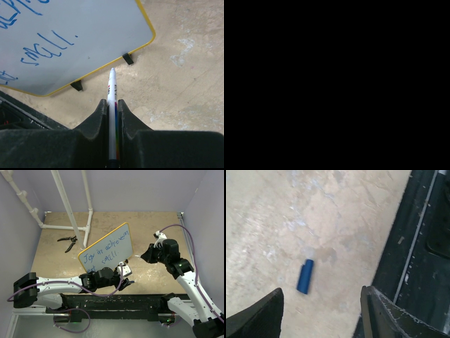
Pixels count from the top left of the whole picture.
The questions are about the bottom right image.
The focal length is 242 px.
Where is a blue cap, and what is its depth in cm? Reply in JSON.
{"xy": [305, 276], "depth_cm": 28.6}
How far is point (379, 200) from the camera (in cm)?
34.0
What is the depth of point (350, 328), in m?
0.280
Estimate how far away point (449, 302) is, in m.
0.293
